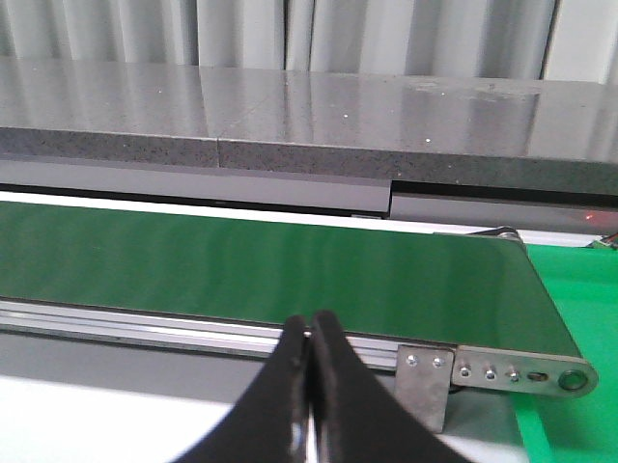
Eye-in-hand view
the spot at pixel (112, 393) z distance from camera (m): 0.348
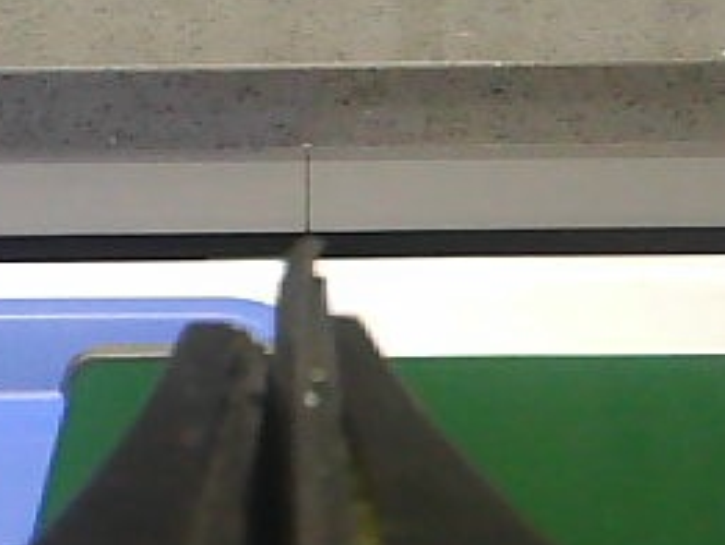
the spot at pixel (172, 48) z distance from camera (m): 0.592
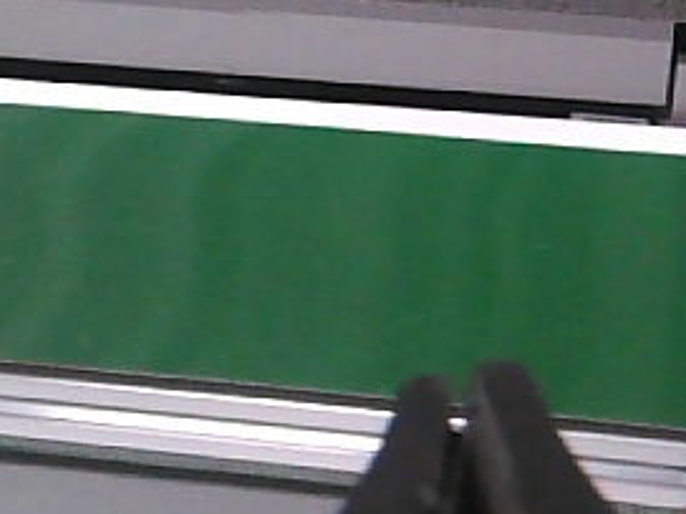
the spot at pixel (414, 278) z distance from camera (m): 0.362
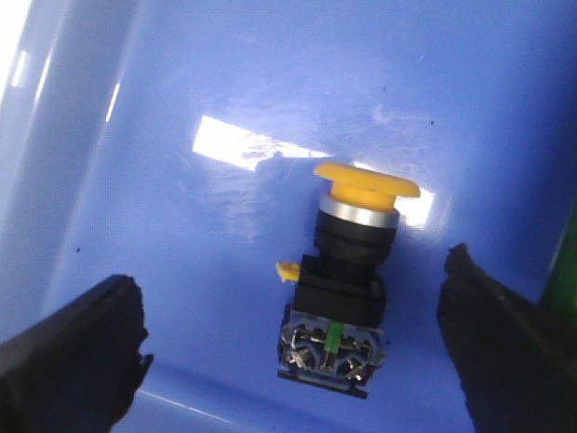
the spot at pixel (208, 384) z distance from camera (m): 0.197
